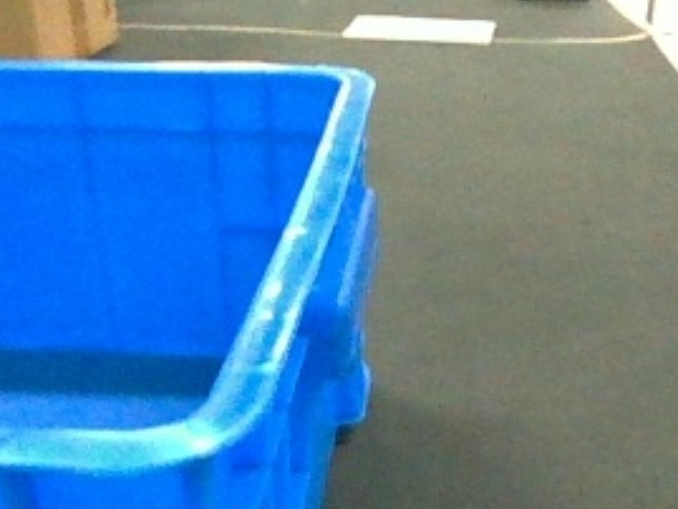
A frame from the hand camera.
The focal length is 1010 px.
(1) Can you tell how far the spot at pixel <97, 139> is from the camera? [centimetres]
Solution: About 51.5 cm
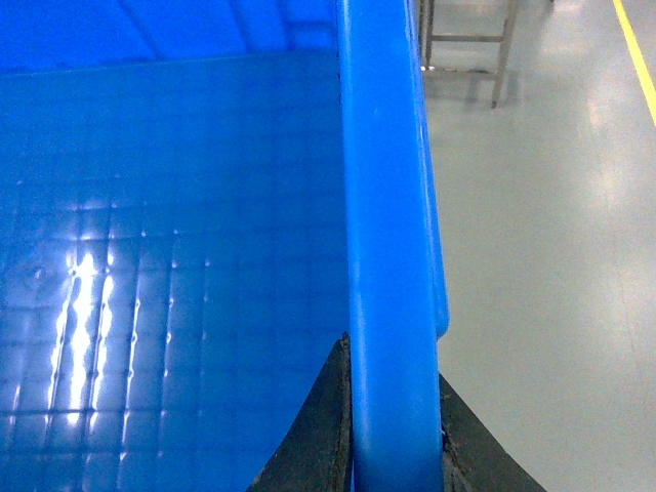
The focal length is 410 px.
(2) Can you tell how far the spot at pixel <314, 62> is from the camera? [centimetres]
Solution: About 27.8 cm
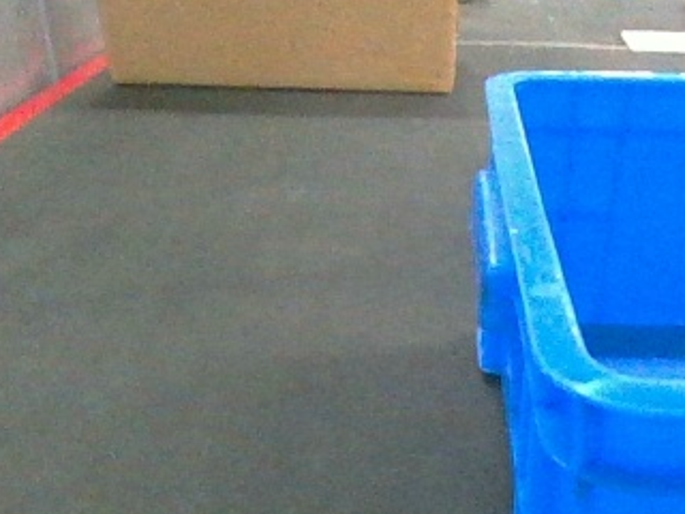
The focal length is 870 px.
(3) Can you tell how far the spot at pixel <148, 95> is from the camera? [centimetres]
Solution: About 120.9 cm
